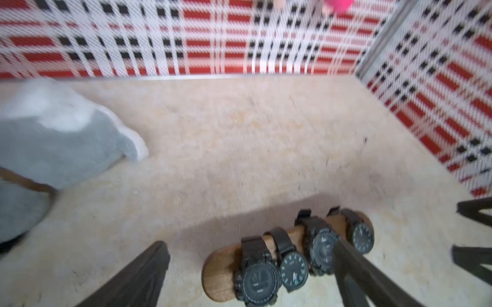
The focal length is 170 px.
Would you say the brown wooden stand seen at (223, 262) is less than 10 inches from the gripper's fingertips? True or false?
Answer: true
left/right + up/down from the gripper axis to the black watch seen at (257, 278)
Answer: right: 0.9 centimeters / down: 11.0 centimeters
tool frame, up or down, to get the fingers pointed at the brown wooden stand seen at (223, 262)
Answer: down
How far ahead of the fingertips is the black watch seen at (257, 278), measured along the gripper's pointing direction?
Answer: 4.6 centimeters
